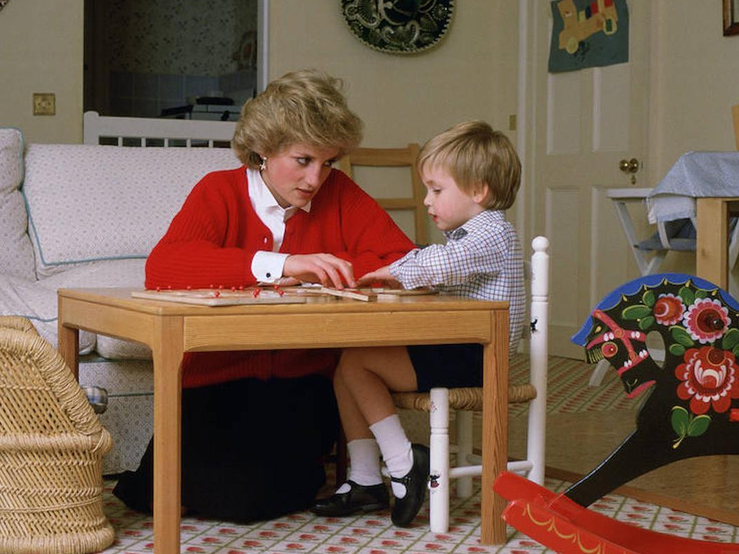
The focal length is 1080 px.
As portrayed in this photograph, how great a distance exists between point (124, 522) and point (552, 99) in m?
3.86

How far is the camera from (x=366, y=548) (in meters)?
1.98

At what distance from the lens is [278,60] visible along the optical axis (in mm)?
5311

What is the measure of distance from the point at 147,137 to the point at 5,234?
1.92 metres

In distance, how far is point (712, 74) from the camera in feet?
15.3

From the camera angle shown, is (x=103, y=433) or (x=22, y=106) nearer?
(x=103, y=433)

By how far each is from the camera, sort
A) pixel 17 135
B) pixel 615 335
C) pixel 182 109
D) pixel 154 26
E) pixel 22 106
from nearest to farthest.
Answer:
pixel 615 335
pixel 17 135
pixel 22 106
pixel 182 109
pixel 154 26

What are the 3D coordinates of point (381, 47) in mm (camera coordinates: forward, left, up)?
(5513, -60, 1176)

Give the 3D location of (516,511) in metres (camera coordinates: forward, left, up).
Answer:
(1.55, -0.21, -0.34)

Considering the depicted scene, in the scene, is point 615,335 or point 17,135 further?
point 17,135

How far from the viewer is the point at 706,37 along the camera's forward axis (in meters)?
4.70

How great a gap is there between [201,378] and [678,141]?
3.20 metres

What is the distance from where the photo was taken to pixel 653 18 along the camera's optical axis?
492cm

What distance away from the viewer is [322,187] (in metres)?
2.45

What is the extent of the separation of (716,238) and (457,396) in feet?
3.19

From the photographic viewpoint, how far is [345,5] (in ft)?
17.8

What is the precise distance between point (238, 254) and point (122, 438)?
0.66 metres

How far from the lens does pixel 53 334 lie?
246cm

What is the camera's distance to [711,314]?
1742 millimetres

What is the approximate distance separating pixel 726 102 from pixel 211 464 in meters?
3.26

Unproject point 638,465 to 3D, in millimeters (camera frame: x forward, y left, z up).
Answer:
(1771, -439, -308)

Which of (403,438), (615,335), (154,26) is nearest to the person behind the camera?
(615,335)

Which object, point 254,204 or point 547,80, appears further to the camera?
point 547,80
